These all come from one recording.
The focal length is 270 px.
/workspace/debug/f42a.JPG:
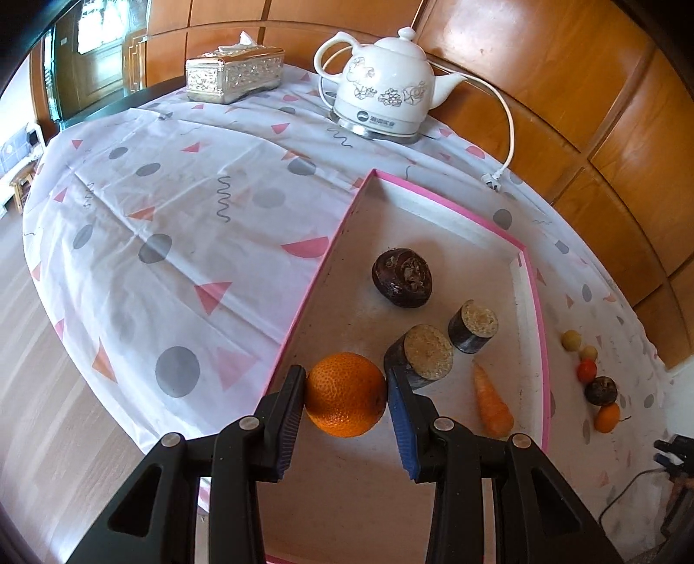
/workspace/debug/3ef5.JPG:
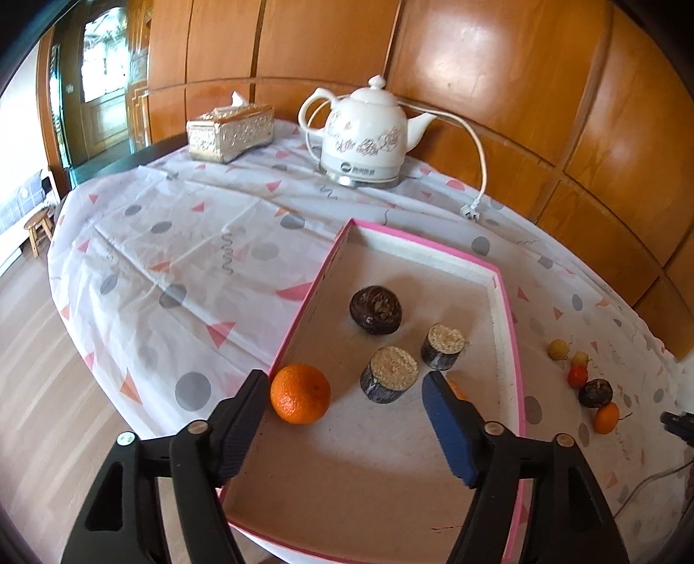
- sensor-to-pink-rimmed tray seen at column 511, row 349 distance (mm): 200
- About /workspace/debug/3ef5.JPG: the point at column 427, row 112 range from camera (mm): 402
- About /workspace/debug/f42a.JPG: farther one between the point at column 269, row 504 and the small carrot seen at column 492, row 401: small carrot seen at column 492, row 401
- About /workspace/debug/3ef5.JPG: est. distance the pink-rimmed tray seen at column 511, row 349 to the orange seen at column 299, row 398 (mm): 183
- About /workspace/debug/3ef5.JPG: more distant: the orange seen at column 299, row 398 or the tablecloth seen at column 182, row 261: tablecloth
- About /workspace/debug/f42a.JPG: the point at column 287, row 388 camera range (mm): 94
